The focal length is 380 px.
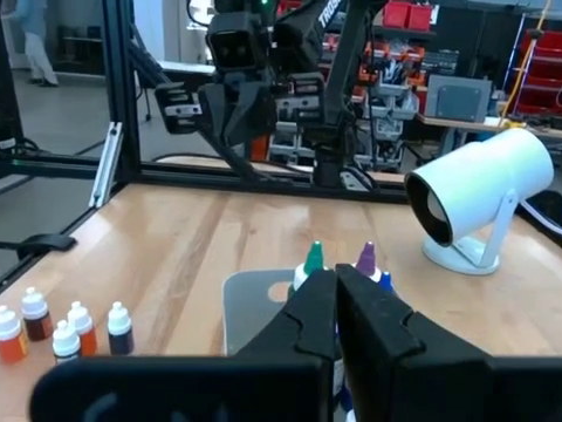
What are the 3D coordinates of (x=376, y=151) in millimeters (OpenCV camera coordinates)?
(562, -348, 2204)

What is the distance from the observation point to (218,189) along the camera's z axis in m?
0.686

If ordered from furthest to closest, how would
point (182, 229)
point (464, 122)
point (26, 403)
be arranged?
point (464, 122)
point (182, 229)
point (26, 403)

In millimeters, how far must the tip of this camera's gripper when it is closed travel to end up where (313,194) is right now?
580

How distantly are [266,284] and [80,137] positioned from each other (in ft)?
11.738

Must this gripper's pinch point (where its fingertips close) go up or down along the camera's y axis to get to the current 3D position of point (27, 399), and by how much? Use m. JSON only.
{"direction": "down", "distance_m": 0.120}

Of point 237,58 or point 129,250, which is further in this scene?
point 129,250

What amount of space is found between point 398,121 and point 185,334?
2013 millimetres

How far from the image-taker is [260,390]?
0.036 meters

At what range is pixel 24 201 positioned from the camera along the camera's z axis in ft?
8.037

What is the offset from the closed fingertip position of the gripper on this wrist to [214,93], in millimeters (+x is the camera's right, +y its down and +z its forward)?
(-82, -138, 279)

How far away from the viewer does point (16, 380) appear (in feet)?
0.979

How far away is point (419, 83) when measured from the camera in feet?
6.851

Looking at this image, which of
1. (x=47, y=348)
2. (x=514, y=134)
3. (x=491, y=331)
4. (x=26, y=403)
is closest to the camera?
(x=26, y=403)

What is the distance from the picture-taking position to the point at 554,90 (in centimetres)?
346.5

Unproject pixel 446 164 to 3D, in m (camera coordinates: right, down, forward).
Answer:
(0.203, -0.057, 0.454)

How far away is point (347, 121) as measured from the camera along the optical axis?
0.649m

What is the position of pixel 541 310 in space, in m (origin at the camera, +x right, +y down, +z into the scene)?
(0.303, 0.115, 0.422)

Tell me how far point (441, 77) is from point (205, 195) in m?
1.845

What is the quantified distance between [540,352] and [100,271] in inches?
18.65

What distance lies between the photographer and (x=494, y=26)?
347.9 centimetres

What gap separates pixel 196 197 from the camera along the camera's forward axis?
648mm

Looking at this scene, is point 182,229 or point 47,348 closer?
point 47,348

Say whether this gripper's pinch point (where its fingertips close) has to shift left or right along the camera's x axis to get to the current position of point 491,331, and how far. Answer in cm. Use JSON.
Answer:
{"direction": "right", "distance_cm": 20.4}

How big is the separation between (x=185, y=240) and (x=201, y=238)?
2.2 cm

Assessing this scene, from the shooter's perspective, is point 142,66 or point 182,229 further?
point 142,66

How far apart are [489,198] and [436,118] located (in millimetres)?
1824
